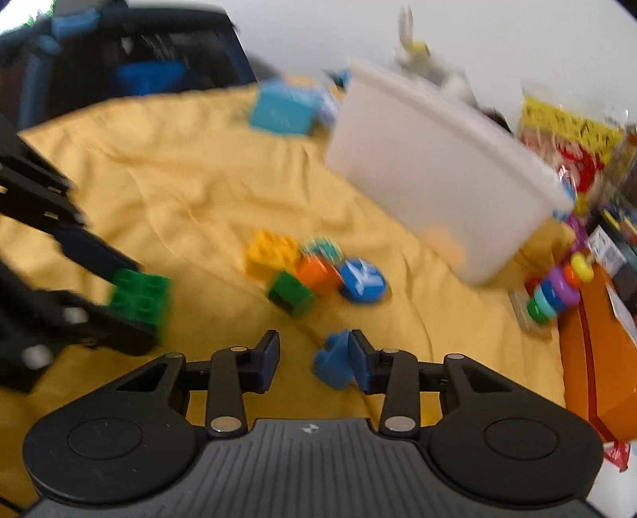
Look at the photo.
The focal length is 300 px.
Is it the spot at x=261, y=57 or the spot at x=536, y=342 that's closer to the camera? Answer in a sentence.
The spot at x=536, y=342 sits closer.
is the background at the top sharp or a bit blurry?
a bit blurry
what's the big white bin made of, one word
plastic
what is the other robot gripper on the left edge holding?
a green toy brick
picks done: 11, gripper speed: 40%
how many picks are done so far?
11 picks
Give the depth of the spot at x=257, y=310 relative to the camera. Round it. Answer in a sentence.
The depth is 0.18 m.
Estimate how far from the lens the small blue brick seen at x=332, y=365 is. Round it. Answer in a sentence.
That's 0.16 m.
